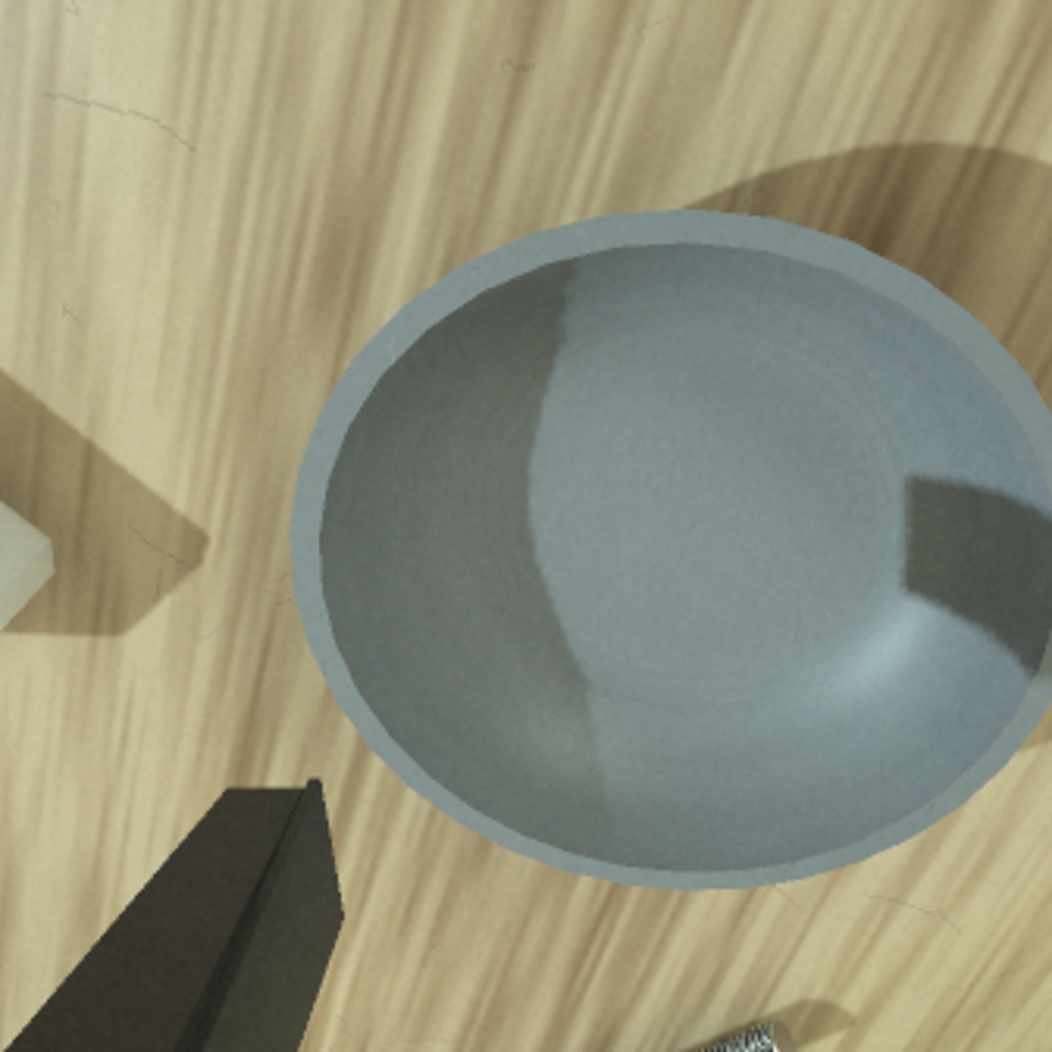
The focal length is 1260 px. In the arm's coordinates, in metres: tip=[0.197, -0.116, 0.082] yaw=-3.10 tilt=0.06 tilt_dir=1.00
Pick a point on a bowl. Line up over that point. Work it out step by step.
Bowl: pixel (690, 549)
Where the gripper would land: (797, 531)
Gap right in the image: about -0.013 m
Gap up in the image: about -0.002 m
Image right, in the arm's axes = (cos(yaw), sin(yaw)) = (cos(-3.10), sin(-3.10)) = (-0.999, -0.042)
Image up, in the arm's axes = (-sin(yaw), cos(yaw)) = (0.042, -0.999)
Move = gap right * image right + gap up * image up = -0.013 * (-0.999, -0.042) + (-0.002) * (0.042, -0.999) = (0.013, 0.003) m
Target = tip + move = (0.197, -0.116) + (0.013, 0.003) = (0.210, -0.113) m
Length of the move = sqrt(0.013^2 + 0.003^2) = 0.013 m
Lined up already (within 0.02 m)? 0.013 < 0.02, so yes
